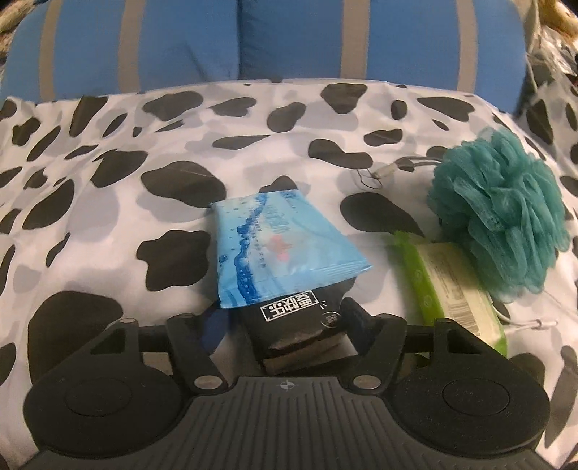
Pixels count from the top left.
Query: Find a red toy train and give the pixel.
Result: The camera can't see the red toy train from here.
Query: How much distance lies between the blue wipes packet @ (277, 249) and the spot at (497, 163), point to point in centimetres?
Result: Roughly 14.9 cm in a straight line.
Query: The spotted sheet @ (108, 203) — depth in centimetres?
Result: Looks like 20.6 cm.
